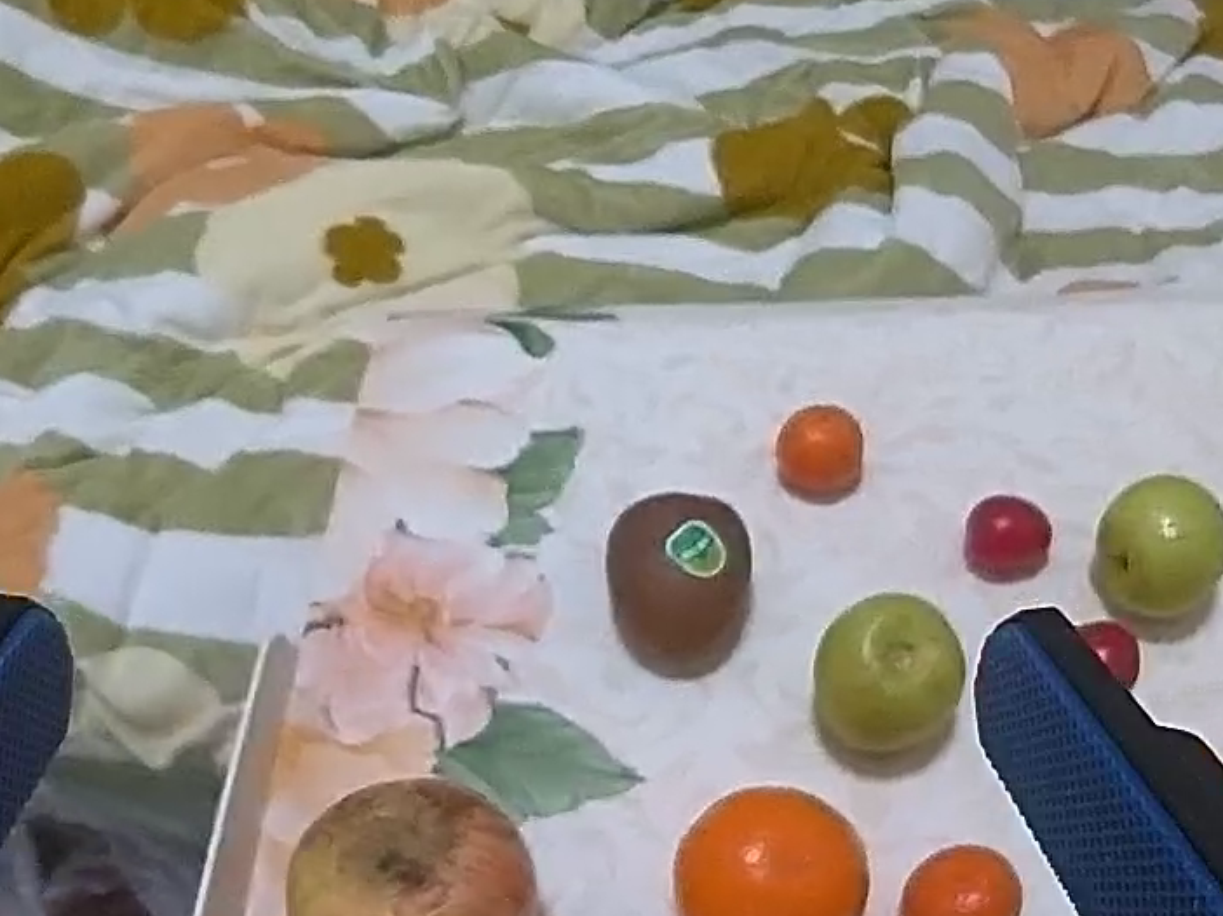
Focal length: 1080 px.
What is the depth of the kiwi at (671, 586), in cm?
38.2
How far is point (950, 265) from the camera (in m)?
0.733
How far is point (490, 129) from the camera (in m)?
1.040
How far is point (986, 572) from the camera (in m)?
0.385
